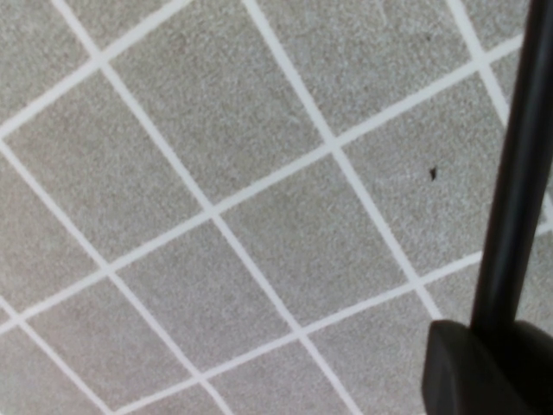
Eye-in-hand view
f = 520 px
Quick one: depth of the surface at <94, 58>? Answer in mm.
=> 128 millimeters
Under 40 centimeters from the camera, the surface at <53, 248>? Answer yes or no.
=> Yes
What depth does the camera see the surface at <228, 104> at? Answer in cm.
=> 12.9 centimeters
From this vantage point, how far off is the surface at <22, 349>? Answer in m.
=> 0.158 meters
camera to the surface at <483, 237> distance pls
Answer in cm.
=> 13.9 centimeters
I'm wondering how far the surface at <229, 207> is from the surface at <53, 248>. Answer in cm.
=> 5.0 centimeters
